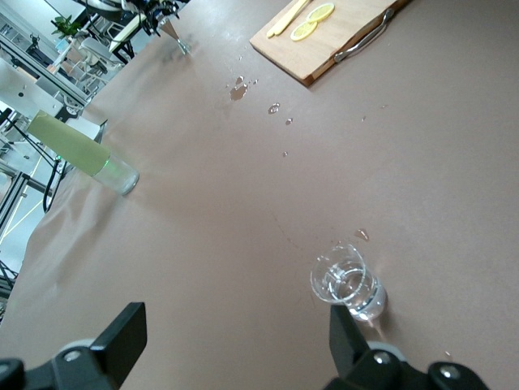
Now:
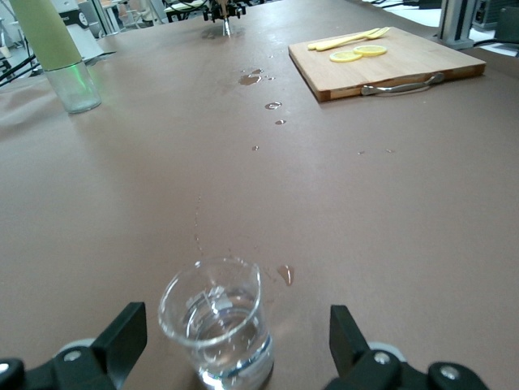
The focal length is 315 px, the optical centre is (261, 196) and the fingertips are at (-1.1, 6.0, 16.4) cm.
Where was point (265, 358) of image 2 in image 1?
[380, 288]
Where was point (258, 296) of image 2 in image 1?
[360, 259]
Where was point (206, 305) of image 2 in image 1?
[331, 277]
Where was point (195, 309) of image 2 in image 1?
[328, 282]
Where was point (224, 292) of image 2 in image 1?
[337, 266]
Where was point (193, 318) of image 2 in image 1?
[331, 287]
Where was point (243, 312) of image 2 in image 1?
[353, 271]
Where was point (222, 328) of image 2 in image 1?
[348, 286]
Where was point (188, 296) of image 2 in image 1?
[322, 278]
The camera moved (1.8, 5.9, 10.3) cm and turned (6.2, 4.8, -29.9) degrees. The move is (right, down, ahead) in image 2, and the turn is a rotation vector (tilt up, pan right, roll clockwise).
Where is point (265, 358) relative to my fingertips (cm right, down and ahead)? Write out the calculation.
Match in image 1: (380, 288)
Lens distortion: small
Without the rotation = (380, 288) rotated by (-6.2, -4.8, 29.9) degrees = (285, 365)
Shift in x = 285 - 265 = 20 px
Pixels from centre = 285 - 261 = 24 px
Depth = (focal length · move right - pixels from centre · move ahead) / shift = (315 · 1.8 - 24 · 10.3) / 20 = (567 - 247.2) / 20 = 319.8 / 20 = 16.0 cm
Right of the camera = (x - centre x) · depth / focal length = (265 - 261) · 16.0 / 315 = 0.2 cm
Down from the camera = (y - centre y) · depth / focal length = (358 - 196) · 16.0 / 315 = 8.2 cm
Offset = (right, down, depth) - fingertips = (0.2, 8.2, 16.0) - (-1.1, 6.0, 16.4) = (1.3, 2.2, -0.4) cm
Between the fingers? no
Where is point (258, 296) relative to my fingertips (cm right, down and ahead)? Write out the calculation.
Match in image 1: (360, 259)
Lens distortion: small
Without the rotation = (360, 259) rotated by (-6.2, -4.8, 29.9) degrees = (282, 328)
Shift in y = 328 - 296 = 32 px
Pixels from centre = 328 - 196 = 132 px
Depth = (focal length · move down - pixels from centre · move ahead) / shift = (315 · 5.9 - 132 · 10.3) / 32 = (1858.5 - 1359.6) / 32 = 498.9 / 32 = 15.6 cm
Right of the camera = (x - centre x) · depth / focal length = (258 - 261) · 15.6 / 315 = -0.1 cm
Down from the camera = (y - centre y) · depth / focal length = (296 - 196) · 15.6 / 315 = 5.0 cm
Offset = (right, down, depth) - fingertips = (-0.1, 5.0, 15.6) - (-1.1, 6.0, 16.4) = (1.0, -1.0, -0.8) cm
Between the fingers? maybe
